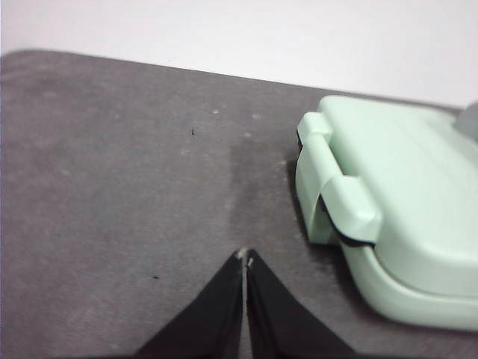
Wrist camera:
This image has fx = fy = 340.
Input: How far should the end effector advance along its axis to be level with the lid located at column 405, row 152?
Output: 0.172 metres
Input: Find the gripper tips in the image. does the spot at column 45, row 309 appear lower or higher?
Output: Lower
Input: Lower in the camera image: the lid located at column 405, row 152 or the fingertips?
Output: The fingertips
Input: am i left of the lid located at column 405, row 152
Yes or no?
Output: Yes
